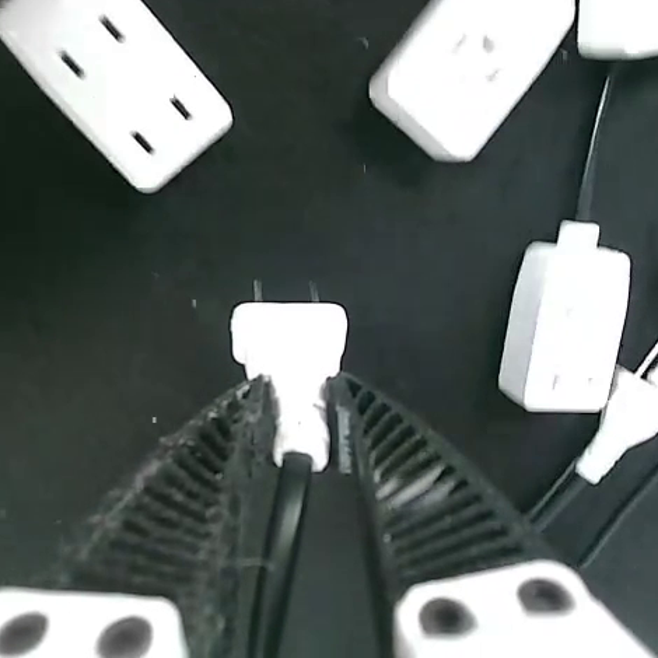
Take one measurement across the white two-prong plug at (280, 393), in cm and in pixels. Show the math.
Real size ≈ 3.2 cm
Edges: (273, 459), (291, 303)
Apparent size = sqrt((291 - 273)^2 + (459 - 303)^2) = 157 px
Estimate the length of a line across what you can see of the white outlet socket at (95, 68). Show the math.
Real size ≈ 3.0 cm
Edges: (54, 104), (155, 19)
Apparent size = sqrt((155 - 54)^2 + (104 - 19)^2) = 132 px
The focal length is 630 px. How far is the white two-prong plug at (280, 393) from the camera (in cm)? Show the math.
Depth = focal length * real size / apparent size = 630 * 3.2 / 157 = 12.8 cm
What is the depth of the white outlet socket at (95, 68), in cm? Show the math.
Depth = focal length * real size / apparent size = 630 * 3.0 / 132 = 14.3 cm
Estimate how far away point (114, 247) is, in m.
0.172
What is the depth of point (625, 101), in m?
0.188
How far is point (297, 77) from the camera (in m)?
0.167
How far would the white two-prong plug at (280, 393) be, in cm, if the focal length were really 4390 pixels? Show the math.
Depth = focal length * real size / apparent size = 4390 * 3.2 / 157 = 89.5 cm
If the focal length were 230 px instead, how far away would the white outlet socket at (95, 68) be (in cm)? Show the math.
Depth = focal length * real size / apparent size = 230 * 3.0 / 132 = 5.2 cm
